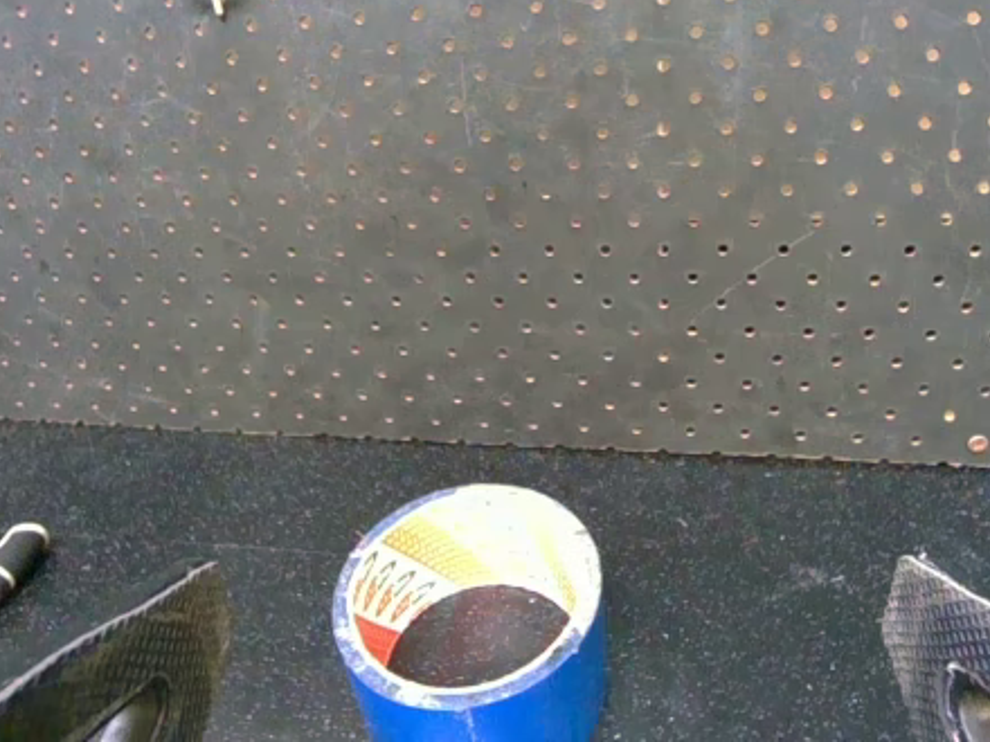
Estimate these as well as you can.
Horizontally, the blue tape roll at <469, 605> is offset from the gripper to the left.
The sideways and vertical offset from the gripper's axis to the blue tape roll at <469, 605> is 0.037 meters to the left and 0.151 meters down.
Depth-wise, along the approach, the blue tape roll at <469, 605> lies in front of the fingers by 0.130 meters.
